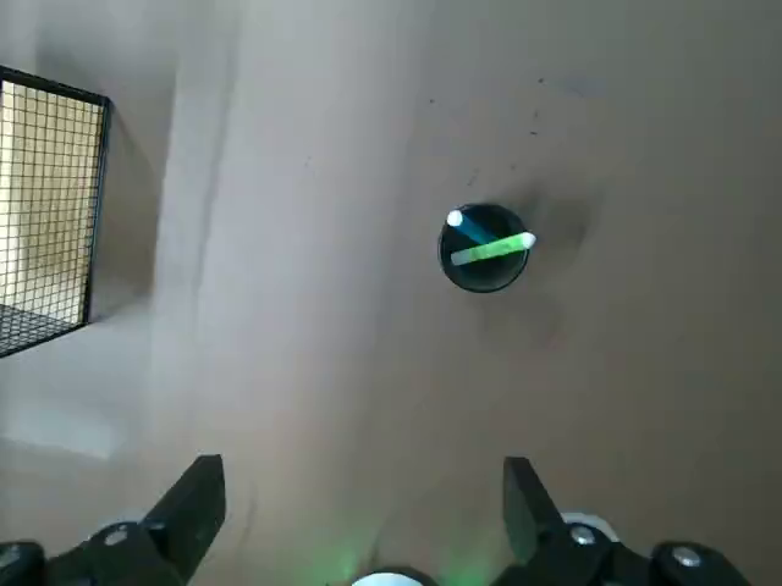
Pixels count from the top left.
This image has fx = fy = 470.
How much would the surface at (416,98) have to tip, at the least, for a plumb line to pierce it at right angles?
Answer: 0°
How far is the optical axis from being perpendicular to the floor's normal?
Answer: 76°
